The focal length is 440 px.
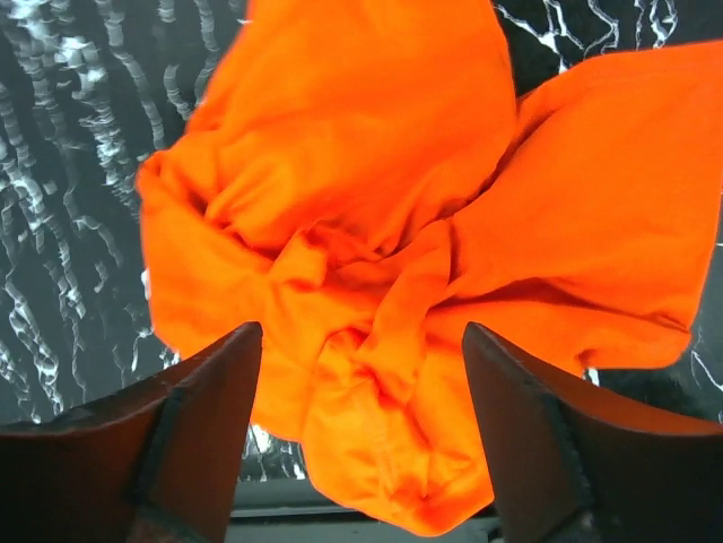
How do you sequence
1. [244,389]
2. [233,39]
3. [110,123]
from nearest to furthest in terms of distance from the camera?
[244,389] → [233,39] → [110,123]

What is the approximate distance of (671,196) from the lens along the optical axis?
0.255 metres

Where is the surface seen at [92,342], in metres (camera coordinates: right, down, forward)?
(-0.252, 0.061, 0.404)

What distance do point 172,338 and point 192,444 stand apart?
0.930ft

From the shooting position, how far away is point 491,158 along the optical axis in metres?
0.257

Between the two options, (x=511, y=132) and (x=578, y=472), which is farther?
(x=511, y=132)

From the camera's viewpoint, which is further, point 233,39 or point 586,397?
point 233,39

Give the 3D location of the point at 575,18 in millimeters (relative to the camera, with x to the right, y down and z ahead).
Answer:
(123, -151, 257)

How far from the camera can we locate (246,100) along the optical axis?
11.29 inches

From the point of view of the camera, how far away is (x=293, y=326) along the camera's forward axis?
1.013ft

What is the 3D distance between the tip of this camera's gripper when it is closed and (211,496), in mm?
66

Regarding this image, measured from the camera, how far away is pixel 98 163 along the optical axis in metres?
0.363

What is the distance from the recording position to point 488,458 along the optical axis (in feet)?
0.407

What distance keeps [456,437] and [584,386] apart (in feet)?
0.819

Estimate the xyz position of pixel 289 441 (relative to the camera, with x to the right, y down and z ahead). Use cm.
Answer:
(-6.4, 13.8, 36.9)

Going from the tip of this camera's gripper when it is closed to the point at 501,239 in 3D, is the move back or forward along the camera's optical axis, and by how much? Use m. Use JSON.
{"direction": "forward", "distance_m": 0.117}

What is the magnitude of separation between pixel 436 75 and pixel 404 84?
1.9cm

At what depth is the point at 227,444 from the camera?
0.115m

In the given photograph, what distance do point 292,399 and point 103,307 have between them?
0.649 feet

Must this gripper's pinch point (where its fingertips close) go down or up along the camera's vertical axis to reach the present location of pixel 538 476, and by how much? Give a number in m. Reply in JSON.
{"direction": "down", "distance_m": 0.021}

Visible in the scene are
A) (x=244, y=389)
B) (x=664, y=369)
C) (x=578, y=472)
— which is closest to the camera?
(x=578, y=472)

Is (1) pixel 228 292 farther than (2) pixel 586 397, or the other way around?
(1) pixel 228 292

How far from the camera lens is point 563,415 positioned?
77 mm

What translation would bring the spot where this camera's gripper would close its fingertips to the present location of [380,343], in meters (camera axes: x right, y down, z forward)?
(0.010, 0.021, 0.116)

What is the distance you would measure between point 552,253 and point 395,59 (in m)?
0.154

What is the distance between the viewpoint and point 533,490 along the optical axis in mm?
91

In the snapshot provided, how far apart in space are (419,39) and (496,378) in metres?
0.232
